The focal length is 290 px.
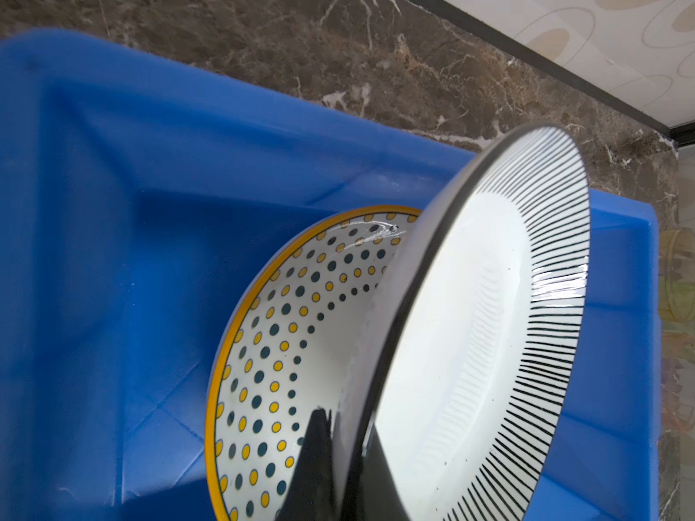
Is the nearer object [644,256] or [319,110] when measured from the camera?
[319,110]

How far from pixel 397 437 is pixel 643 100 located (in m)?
0.634

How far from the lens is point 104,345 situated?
4.41 inches

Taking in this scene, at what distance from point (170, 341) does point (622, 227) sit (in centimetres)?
33.1

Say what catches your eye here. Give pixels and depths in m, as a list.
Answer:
- dotted-rim plate (278, 343): 0.161 m

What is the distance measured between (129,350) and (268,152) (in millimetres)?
120

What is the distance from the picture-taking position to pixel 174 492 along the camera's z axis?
15.5 cm

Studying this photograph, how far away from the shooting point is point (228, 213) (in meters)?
0.168

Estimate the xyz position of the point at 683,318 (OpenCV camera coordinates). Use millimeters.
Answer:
(320, 51, 287)

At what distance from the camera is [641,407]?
22.7cm

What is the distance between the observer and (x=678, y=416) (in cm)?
52.1

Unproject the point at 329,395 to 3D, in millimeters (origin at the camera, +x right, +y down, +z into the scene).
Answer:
(-12, 77, 178)

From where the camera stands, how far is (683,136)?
21.71 inches

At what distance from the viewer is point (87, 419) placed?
0.099 m

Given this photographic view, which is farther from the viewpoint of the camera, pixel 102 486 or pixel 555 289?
pixel 555 289

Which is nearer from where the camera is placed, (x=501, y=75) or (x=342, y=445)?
(x=342, y=445)

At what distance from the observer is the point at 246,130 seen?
0.090 m

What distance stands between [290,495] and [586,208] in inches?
7.21
